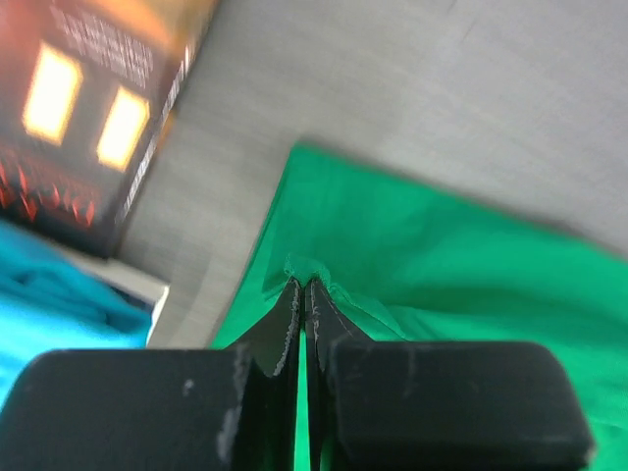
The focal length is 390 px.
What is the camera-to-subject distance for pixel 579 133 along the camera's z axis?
0.664 ft

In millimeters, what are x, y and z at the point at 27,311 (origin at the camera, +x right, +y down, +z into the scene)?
(-131, 34, 173)

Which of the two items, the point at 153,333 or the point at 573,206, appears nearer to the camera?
the point at 573,206

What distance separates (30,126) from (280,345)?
186 mm

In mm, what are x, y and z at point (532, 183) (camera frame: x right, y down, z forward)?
(121, -30, 213)

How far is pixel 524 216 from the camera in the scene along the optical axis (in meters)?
0.220

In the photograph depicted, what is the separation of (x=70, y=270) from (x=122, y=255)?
1.54 inches

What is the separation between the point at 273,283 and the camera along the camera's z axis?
23.7 cm

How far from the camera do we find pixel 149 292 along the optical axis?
8.76 inches

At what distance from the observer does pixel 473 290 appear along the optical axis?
233mm

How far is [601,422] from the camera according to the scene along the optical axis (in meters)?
0.267

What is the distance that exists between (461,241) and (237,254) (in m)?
0.131

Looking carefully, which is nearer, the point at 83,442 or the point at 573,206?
the point at 83,442

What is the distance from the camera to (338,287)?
0.773ft

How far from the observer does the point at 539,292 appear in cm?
23.4

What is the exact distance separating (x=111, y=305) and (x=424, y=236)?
0.173 metres

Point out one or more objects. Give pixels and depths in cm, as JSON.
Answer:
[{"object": "dark printed box", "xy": [88, 108], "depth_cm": 18.6}]

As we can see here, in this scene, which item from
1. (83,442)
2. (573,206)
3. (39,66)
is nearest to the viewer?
(83,442)
